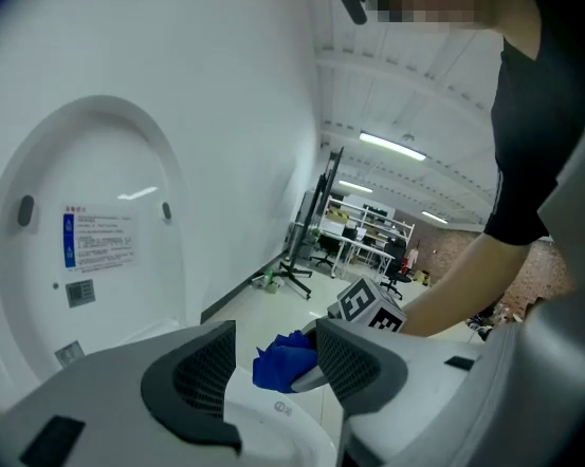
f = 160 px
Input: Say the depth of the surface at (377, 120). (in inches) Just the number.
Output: 91.1
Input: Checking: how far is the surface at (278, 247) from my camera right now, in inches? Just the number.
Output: 98.4
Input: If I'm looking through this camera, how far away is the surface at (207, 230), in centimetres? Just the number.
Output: 74.7
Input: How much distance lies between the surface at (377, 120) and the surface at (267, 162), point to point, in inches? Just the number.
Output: 96.6
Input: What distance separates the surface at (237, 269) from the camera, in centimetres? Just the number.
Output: 124.9
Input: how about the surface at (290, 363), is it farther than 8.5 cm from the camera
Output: yes
